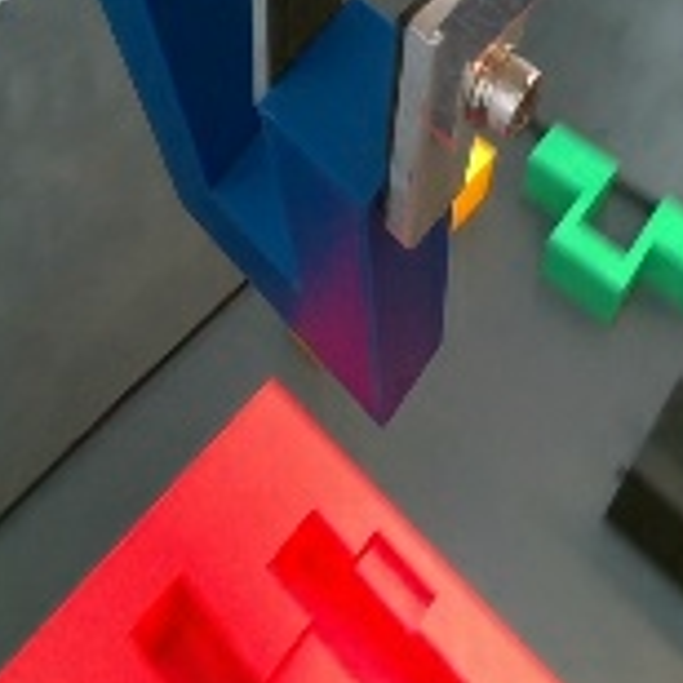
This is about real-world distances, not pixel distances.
Between pixel (x=485, y=15) and pixel (x=374, y=525), how far is it? -> Close to 29.8 cm.
How far from pixel (x=126, y=441) is pixel (x=521, y=104)? -> Roughly 39.7 cm in a straight line.
What's the depth of pixel (x=126, y=441) in this frame? -> The camera is 46.0 cm from pixel (x=126, y=441).
Hey, which is nearer the camera, pixel (x=485, y=15) or pixel (x=374, y=525)? -> Pixel (x=485, y=15) is nearer the lens.
